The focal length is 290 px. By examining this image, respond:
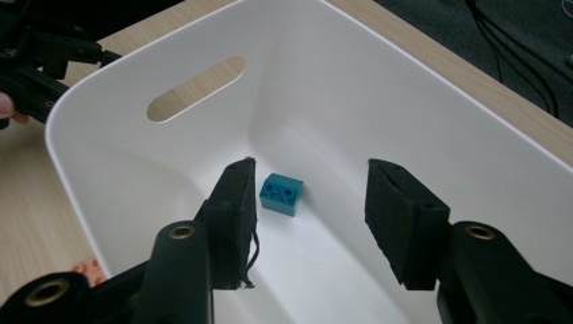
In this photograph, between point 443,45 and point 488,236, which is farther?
point 443,45

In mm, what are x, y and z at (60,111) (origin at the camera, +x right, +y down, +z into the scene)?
(-117, -26, 151)

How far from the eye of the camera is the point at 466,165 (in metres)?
0.178

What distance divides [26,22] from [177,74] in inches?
6.07

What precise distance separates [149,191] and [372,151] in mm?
185

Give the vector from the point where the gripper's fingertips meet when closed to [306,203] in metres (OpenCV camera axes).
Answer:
(0.010, 0.033, 0.165)

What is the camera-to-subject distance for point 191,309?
0.047 m

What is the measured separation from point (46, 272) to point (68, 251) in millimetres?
21

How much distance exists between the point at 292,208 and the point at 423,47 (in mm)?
289

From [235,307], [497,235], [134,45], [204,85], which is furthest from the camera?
[134,45]

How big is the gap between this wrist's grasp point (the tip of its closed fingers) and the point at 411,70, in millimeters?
106

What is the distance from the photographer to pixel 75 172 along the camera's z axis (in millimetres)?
143

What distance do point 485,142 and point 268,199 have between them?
0.162 m

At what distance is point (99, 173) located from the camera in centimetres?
17.1

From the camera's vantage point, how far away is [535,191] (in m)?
0.152

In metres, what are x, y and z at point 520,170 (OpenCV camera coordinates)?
(0.123, 0.005, 0.153)

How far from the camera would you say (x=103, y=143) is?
0.186 meters

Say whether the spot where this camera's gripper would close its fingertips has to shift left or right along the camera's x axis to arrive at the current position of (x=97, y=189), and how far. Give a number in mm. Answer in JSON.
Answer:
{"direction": "left", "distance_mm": 109}

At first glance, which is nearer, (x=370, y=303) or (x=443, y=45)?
(x=370, y=303)

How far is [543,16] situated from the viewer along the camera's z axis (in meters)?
1.366

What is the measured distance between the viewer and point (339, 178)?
0.287 m

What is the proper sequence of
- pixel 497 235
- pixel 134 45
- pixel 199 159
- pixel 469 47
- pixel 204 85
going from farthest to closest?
pixel 469 47
pixel 134 45
pixel 204 85
pixel 199 159
pixel 497 235

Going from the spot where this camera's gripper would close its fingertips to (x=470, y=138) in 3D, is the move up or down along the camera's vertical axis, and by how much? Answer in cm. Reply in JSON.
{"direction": "up", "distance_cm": 2.0}

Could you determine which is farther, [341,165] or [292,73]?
[341,165]

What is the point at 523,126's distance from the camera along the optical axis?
32.7cm

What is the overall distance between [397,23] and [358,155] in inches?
9.87

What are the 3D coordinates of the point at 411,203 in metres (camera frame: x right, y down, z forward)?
(0.031, 0.010, 0.072)
